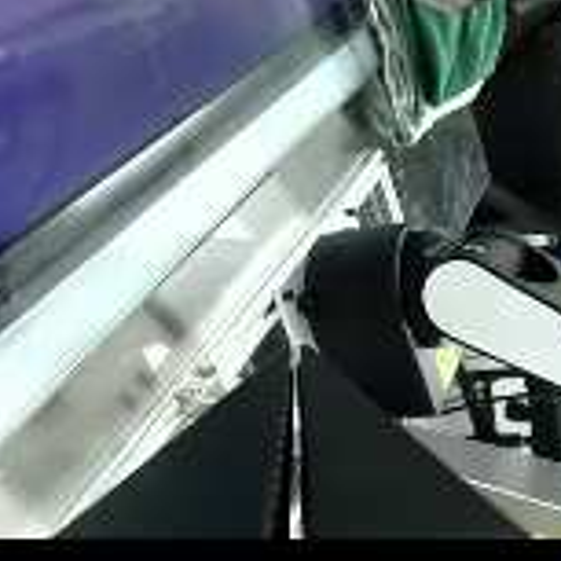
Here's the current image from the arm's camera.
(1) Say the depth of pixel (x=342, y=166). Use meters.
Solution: 0.767 meters
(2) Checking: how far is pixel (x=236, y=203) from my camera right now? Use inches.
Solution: 23.8 inches
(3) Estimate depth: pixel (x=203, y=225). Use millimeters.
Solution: 567 millimeters
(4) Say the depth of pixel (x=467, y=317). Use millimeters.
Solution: 575 millimeters
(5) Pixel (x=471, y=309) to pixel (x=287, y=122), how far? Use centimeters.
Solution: 21.0 centimeters
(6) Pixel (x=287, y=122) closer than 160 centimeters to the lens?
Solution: yes
